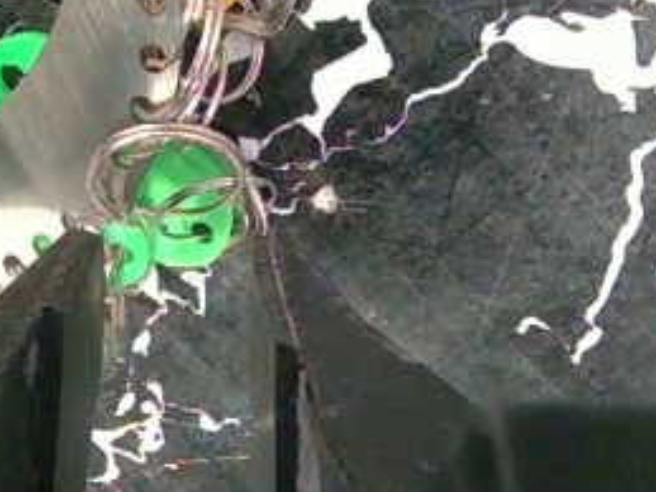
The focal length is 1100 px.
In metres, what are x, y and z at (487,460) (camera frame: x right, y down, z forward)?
(0.006, 0.008, 0.041)

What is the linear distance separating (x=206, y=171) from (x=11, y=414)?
0.07 m

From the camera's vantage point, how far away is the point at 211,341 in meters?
0.19

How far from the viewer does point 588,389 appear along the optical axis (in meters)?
0.17

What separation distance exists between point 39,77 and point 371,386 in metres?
0.09

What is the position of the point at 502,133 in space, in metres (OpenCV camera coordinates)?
(0.024, -0.016, 0.154)

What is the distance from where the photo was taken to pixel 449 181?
16.0cm

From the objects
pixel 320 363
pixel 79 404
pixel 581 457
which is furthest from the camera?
pixel 79 404

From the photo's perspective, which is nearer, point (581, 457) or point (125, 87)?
point (581, 457)

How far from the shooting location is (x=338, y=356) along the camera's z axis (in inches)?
3.87

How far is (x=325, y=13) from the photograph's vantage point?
154 millimetres

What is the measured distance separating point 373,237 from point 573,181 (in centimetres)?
3.1

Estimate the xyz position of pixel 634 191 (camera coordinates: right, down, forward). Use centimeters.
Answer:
(4.1, -0.8, 15.2)

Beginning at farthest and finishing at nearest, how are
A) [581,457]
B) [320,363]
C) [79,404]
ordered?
[79,404], [320,363], [581,457]

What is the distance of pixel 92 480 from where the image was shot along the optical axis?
8.34 inches

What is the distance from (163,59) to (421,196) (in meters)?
0.04

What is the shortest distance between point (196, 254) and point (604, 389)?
0.06 m

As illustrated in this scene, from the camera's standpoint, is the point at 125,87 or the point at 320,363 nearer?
the point at 320,363

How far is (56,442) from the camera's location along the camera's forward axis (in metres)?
0.12

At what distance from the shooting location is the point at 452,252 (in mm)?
165

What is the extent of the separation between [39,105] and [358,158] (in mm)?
49

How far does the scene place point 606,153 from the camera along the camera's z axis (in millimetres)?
151
